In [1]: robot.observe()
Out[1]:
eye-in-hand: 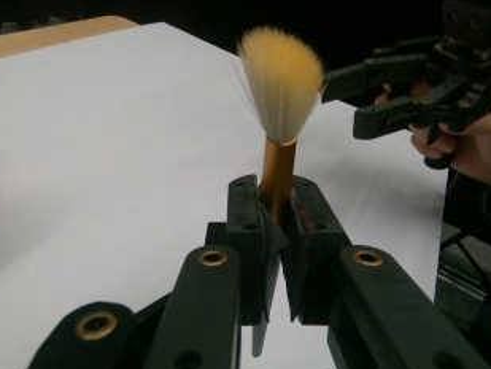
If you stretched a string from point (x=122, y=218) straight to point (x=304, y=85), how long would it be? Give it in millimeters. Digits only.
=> 211
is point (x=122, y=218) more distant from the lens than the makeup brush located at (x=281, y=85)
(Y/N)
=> Y.
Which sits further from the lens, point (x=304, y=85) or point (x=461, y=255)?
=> point (x=461, y=255)
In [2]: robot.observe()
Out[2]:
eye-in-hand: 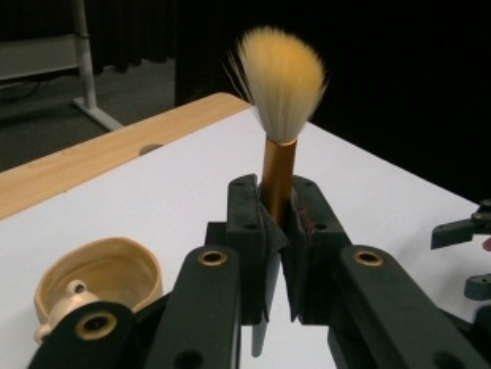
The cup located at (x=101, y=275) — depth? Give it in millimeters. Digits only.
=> 258
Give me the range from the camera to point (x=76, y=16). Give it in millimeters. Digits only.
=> 1443
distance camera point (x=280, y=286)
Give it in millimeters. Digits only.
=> 335
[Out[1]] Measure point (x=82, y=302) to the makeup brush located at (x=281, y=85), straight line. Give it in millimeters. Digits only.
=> 187
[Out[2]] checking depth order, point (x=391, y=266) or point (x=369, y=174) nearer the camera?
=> point (x=391, y=266)
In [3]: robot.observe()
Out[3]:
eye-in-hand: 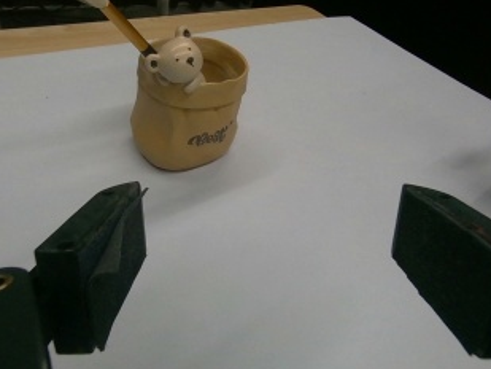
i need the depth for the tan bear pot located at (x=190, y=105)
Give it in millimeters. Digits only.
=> 230
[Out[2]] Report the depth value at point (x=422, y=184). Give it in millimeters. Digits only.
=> 509
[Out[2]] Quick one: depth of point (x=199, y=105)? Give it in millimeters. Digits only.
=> 628
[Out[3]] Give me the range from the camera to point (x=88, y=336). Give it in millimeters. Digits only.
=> 68
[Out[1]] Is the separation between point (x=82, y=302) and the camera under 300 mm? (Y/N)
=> Y.
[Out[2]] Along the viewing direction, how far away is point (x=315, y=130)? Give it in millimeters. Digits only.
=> 581
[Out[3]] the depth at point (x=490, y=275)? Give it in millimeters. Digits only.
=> 69
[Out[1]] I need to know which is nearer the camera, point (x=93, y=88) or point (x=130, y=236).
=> point (x=130, y=236)
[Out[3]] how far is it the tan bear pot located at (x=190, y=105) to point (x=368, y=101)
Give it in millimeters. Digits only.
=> 274
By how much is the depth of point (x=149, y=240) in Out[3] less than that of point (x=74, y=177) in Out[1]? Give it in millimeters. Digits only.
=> 51
